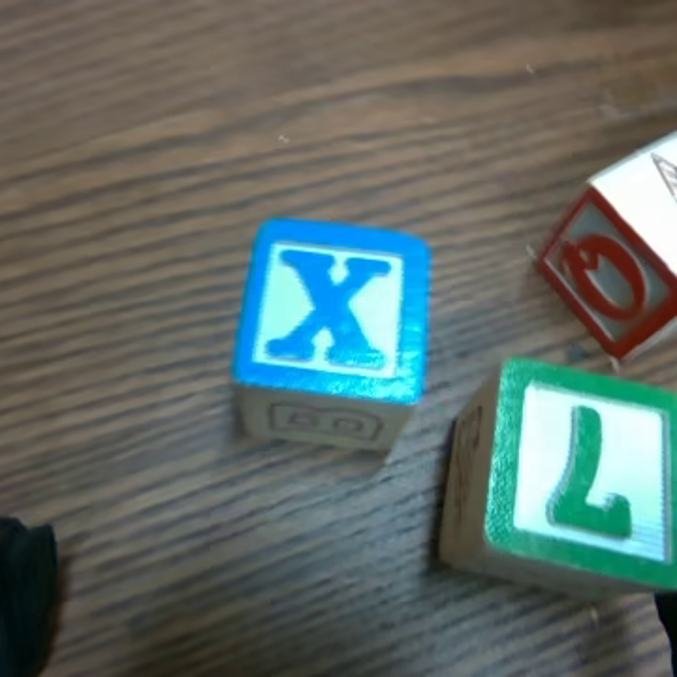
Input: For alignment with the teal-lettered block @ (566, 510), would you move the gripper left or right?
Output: right
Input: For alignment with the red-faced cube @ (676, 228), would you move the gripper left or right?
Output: right
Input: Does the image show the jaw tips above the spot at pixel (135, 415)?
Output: No.
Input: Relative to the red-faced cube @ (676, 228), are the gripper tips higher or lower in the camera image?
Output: The gripper tips are lower in the camera image.
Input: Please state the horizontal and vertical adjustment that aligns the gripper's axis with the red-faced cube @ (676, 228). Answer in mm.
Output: It's 62 millimeters to the right and 42 millimeters up.
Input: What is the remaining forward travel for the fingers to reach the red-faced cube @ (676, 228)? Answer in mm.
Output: Something like 36 millimeters.
